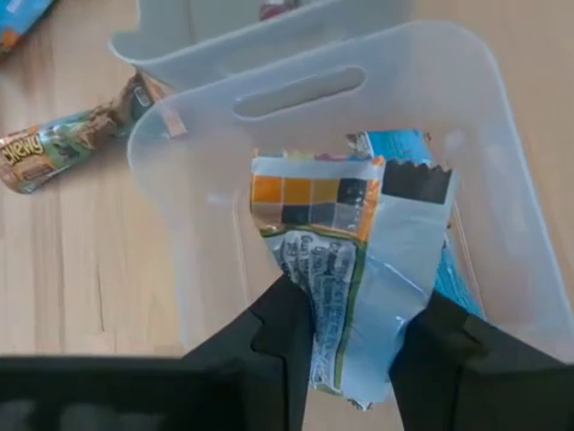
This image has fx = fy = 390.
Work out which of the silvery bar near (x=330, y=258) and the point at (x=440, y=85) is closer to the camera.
The silvery bar near (x=330, y=258).
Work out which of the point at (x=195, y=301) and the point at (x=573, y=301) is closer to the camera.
The point at (x=573, y=301).
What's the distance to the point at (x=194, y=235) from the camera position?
227 mm.
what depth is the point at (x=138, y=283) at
233 mm.
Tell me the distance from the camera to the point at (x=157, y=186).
234 mm.
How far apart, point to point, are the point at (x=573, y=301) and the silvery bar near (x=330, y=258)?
155 mm.
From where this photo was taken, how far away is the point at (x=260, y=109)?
211 mm.
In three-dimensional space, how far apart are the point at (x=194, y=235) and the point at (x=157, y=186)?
38 mm.
